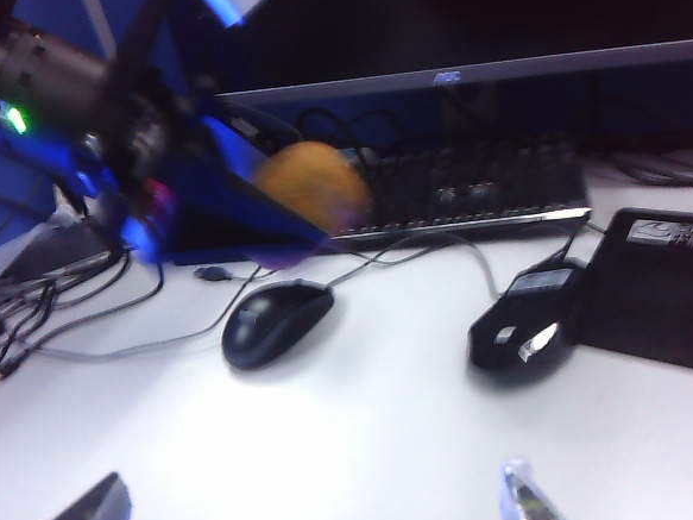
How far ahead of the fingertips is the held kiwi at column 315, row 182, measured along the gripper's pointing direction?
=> 19.7 centimetres.
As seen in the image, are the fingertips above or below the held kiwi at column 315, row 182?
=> Below.
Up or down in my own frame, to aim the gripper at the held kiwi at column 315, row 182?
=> Down.
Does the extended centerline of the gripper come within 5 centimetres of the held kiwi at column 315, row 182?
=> yes
